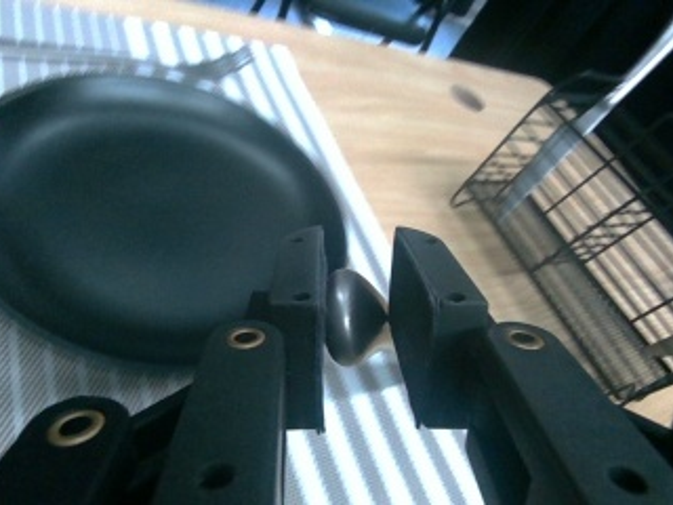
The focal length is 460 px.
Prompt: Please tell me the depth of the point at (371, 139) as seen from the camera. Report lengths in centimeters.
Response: roughly 42.8 cm

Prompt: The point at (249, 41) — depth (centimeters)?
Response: roughly 43.6 cm

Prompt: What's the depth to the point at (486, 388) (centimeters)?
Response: roughly 7.0 cm

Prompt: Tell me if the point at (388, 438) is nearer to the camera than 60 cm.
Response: yes

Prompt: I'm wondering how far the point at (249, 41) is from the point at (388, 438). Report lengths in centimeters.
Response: roughly 37.5 cm

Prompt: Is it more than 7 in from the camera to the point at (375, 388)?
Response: yes

